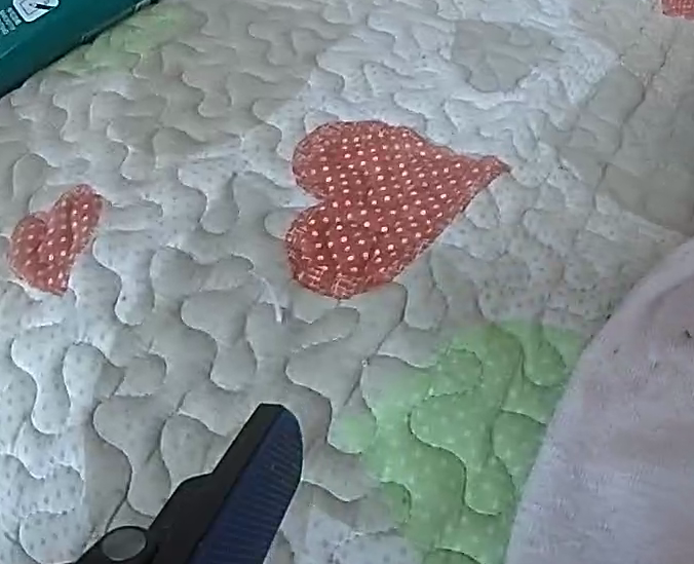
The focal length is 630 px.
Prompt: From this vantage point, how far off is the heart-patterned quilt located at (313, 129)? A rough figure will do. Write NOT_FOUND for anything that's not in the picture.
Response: Close to 26 centimeters.

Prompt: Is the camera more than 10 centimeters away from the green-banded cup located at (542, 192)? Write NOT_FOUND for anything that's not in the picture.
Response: NOT_FOUND

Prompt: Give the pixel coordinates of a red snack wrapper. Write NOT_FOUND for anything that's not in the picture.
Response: NOT_FOUND

